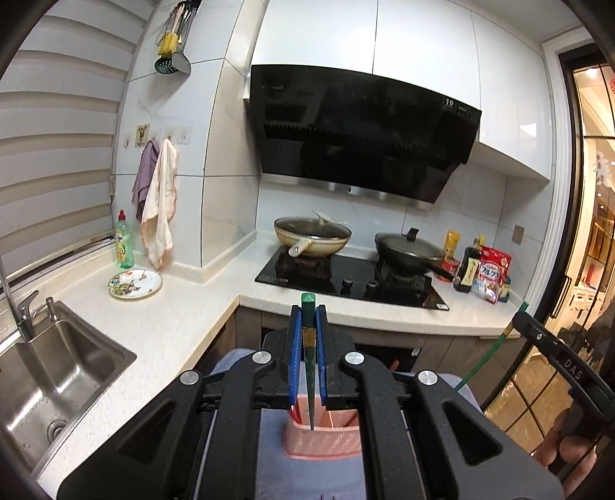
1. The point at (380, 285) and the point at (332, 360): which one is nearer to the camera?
The point at (332, 360).
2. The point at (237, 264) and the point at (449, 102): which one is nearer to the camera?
The point at (449, 102).
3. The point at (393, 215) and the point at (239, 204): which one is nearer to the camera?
The point at (239, 204).
